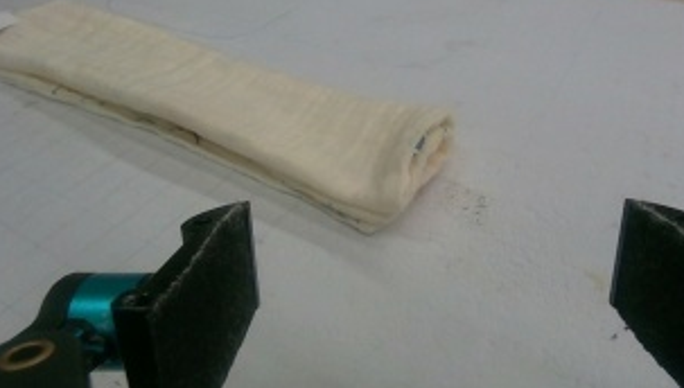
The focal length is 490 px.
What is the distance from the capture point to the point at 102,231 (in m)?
0.21

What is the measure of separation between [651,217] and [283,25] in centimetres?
31.7

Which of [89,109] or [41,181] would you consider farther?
[89,109]

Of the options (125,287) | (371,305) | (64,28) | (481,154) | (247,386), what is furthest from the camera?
(64,28)

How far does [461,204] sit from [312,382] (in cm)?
10.2

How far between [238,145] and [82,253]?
77 millimetres

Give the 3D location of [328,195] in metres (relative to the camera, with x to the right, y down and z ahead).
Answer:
(-0.005, 0.001, 0.205)

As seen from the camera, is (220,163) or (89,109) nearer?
(220,163)

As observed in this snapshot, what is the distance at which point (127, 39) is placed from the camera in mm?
309

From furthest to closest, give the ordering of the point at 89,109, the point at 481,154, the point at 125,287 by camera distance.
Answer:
the point at 89,109
the point at 481,154
the point at 125,287

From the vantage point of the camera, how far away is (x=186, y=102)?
0.797 feet

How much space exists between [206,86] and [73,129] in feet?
0.26

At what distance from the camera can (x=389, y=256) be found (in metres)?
0.19

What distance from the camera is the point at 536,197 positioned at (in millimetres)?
215

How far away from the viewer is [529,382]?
151mm

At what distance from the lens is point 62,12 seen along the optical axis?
13.43 inches

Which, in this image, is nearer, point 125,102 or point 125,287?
point 125,287

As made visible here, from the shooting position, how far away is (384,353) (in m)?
0.16

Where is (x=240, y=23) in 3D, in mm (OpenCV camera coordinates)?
(-72, -123, 365)

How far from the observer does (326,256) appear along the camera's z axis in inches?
7.73

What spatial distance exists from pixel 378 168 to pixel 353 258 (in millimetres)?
40

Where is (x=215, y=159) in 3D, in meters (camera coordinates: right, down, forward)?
(-0.060, -0.017, 0.243)

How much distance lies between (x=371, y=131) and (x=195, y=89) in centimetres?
9.5
